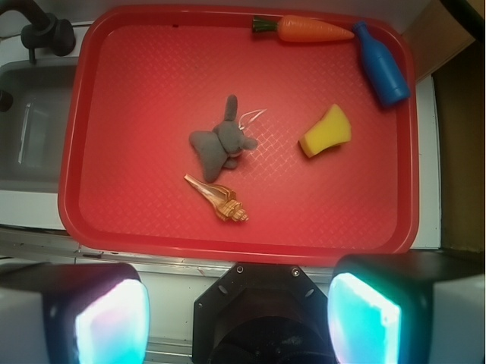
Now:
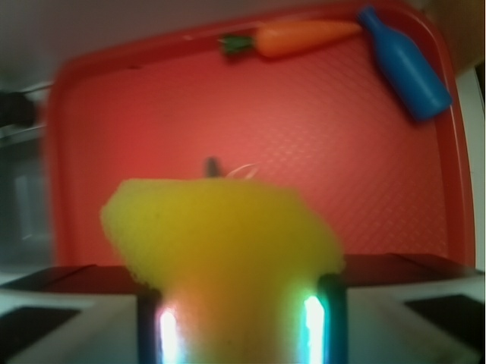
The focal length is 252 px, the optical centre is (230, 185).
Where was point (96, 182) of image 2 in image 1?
[122, 109]
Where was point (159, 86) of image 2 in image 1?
[193, 44]
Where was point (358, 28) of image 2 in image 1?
[352, 35]
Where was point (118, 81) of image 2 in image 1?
[160, 32]
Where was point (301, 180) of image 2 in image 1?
[294, 136]
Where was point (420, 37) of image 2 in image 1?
[394, 50]
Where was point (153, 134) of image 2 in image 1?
[181, 79]
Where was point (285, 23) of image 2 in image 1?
[302, 18]
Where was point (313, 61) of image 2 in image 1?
[316, 51]
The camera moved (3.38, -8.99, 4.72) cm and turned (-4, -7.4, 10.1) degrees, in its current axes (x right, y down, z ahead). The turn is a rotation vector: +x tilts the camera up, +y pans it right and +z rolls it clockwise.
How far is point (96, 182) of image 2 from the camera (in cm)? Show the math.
Match in image 1: (122, 109)
Lens distortion: small
With the camera's turn undone = (122, 109) rotated by (4, 7.4, -10.1) degrees = (144, 111)
Shift in y = 111 - 182 = -71 px
Pixels from centre = 111 - 185 = -74 px
Depth = (focal length * move down - pixels from centre * move ahead) / shift = (252 * (-8.99) - (-74) * 4.72) / (-71) = (-2265.48 - (-349.28)) / (-71) = -1916.2 / (-71) = 27.0 cm
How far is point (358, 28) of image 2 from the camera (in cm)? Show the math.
Match in image 1: (352, 35)
Lens distortion: too large to triangulate
Estimated depth: about 21.2 cm
